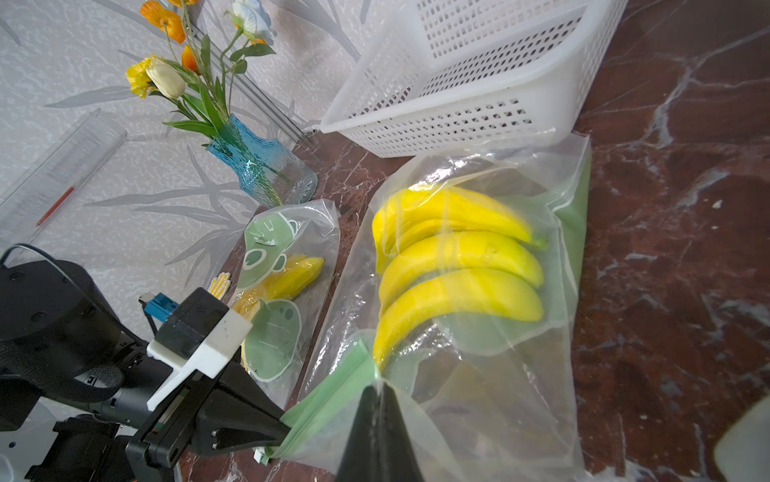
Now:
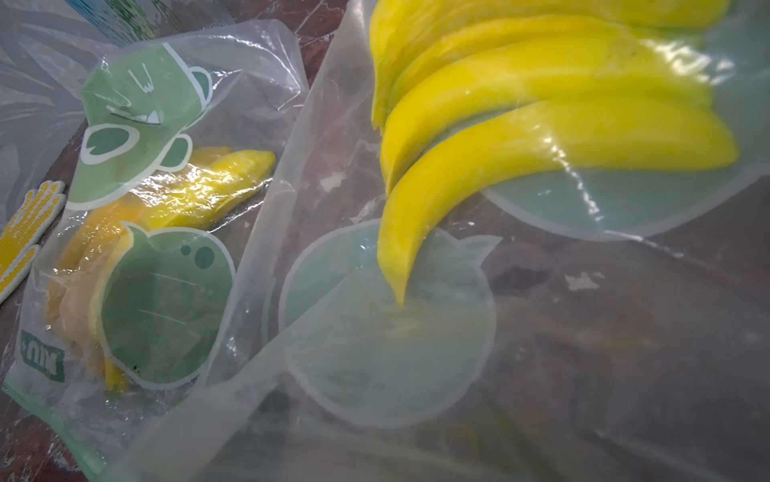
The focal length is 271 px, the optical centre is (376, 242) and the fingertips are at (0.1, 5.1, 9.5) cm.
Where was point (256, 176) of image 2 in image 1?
[313, 272]
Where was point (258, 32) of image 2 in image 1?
[316, 204]
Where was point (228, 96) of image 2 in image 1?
[303, 233]
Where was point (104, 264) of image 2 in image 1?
[247, 317]
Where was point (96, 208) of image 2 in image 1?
[246, 290]
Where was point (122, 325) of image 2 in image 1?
[252, 350]
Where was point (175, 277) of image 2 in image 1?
[276, 324]
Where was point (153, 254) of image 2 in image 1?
[268, 312]
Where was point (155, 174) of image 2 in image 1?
[271, 274]
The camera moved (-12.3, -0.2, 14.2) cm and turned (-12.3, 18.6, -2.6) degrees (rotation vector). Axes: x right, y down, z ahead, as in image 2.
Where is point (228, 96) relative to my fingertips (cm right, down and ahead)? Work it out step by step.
Match in image 1: (303, 233)
Lens distortion: small, but non-square pixels can throw off triangulation
Depth by eye ≈ 19.9 cm
Right of the camera ≈ -10.9 cm
Down from the camera ≈ -10.0 cm
From the fingertips = (right, down, depth) − fingertips = (-10.9, -10.0, 19.9) − (0.1, 5.1, 9.5) = (-11.0, -15.1, 10.4) cm
If I closed now, would that point be between the fingertips? no
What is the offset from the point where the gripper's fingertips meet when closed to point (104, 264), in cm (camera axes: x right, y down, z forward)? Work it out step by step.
Match in image 1: (247, 317)
Lens distortion: small
With the camera's turn undone = (247, 317) rotated by (12.3, -18.6, 2.6) degrees = (119, 258)
Disparity in x = 119 − 104 = 15 px
Pixels from centre = 119 − 376 = -257 px
Depth = (focal length × move right − pixels from centre × move ahead) / disparity = (271 × (-12.3) − (-257) × 14.2) / 15 = (-3333.3 − (-3649.4)) / 15 = 316.1 / 15 = 21.1 cm
Right of the camera ≈ -21.2 cm
Down from the camera ≈ 1.5 cm
From the fingertips = (right, down, depth) − fingertips = (-21.2, 1.5, 21.1) − (0.1, 5.1, 9.5) = (-21.3, -3.6, 11.6) cm
If I closed now, would that point be between the fingertips? no
